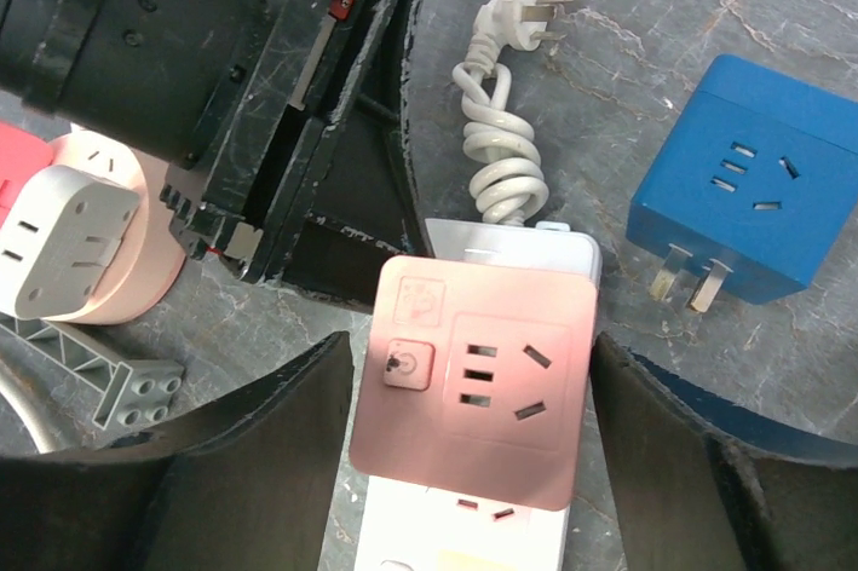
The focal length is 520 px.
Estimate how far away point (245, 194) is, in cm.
13.2
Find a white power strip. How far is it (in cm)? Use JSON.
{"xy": [435, 529], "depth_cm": 19.8}
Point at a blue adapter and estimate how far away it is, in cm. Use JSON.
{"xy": [772, 150], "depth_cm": 16.2}
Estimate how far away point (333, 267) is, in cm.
16.4
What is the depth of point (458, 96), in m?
0.26
